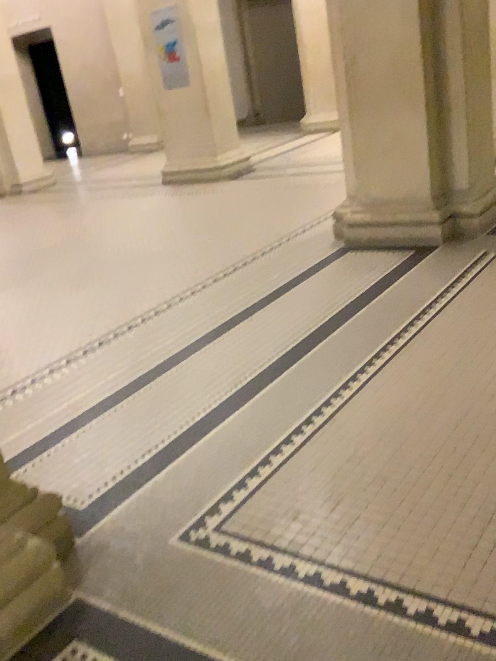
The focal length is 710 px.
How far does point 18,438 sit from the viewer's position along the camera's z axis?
3154 mm

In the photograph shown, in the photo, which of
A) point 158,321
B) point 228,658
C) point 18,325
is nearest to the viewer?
point 228,658

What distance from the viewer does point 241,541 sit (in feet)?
7.17

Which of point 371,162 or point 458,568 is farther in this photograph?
point 371,162

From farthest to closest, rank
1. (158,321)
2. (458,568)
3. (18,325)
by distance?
(18,325)
(158,321)
(458,568)

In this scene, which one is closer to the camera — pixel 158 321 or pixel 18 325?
pixel 158 321

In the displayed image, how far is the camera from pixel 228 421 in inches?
117

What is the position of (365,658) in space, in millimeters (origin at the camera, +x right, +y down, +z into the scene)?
(281, 787, 1686)

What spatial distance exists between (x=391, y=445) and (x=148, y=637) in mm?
1138

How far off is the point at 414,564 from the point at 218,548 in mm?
594

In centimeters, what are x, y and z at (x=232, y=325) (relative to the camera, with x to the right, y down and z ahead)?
(-9, -3, 409)

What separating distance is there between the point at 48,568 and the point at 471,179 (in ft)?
12.9

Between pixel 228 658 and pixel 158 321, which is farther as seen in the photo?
pixel 158 321

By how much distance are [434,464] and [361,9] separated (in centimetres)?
321

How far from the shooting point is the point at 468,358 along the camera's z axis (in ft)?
10.2

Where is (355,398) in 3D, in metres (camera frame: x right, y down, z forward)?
(0.45, 0.28, 2.97)

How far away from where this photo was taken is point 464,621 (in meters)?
1.74

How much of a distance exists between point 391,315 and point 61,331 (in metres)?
2.08

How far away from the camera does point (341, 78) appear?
15.4 ft

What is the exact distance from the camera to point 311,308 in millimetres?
4128

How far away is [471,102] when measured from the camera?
4663 millimetres

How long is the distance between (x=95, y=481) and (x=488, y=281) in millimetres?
2469

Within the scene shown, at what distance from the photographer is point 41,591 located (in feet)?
6.47
